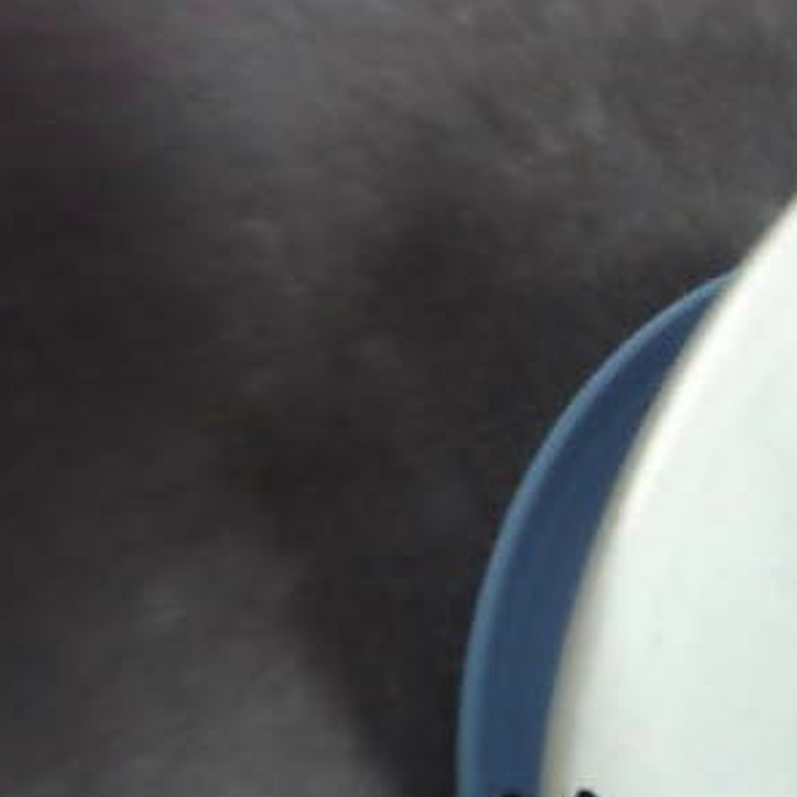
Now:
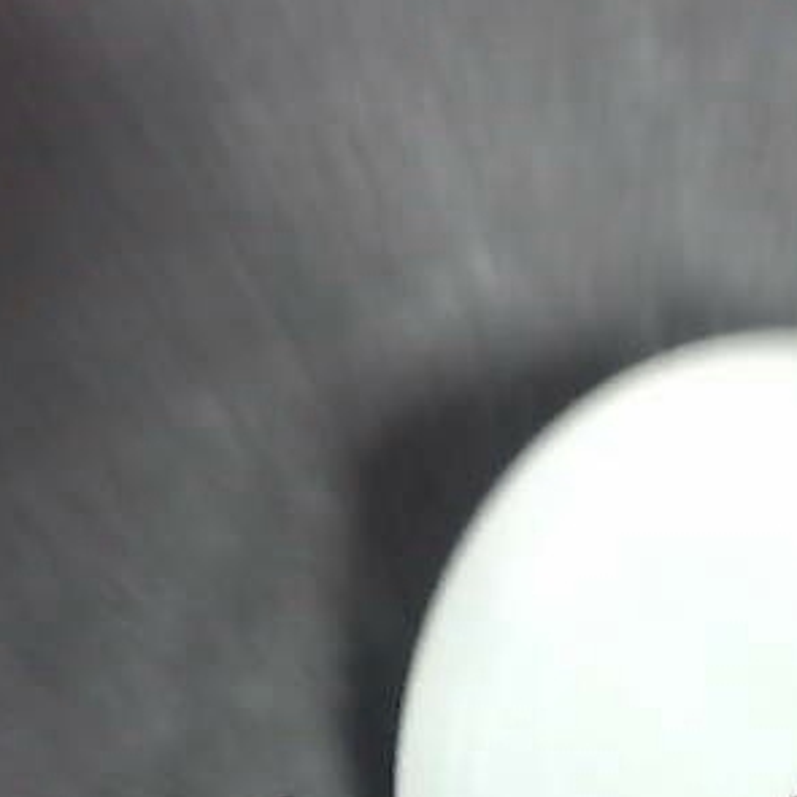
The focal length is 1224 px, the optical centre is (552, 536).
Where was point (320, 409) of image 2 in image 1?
[392, 249]
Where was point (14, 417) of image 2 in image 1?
[17, 203]
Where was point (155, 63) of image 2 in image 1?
out of view
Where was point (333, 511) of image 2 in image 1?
[399, 374]
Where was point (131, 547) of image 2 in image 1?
[149, 384]
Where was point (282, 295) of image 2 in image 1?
[358, 107]
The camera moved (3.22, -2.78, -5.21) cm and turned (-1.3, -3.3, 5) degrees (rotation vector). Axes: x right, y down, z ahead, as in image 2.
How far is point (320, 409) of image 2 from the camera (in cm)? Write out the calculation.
In image 1: (392, 249)
Lens distortion: small
Without the rotation = (392, 249) rotated by (1.3, 3.3, -5) degrees = (437, 234)
Disparity in y = 234 - 409 = -175 px
Pixels from centre = 234 - 536 = -302 px
Depth = (focal length * move down - pixels from centre * move ahead) / disparity = (1224 * (-2.78) - (-302) * (-5.21)) / (-175) = (-3402.72 - 1573.42) / (-175) = -4976.14 / (-175) = 28.4 cm
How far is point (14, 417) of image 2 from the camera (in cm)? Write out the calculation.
In image 1: (17, 203)
Lens distortion: small
Without the rotation = (17, 203) rotated by (1.3, 3.3, -5) degrees = (69, 225)
Disparity in y = 225 - 417 = -192 px
Pixels from centre = 225 - 536 = -311 px
Depth = (focal length * move down - pixels from centre * move ahead) / disparity = (1224 * (-2.78) - (-311) * (-5.21)) / (-192) = (-3402.72 - 1620.31) / (-192) = -5023.03 / (-192) = 26.2 cm
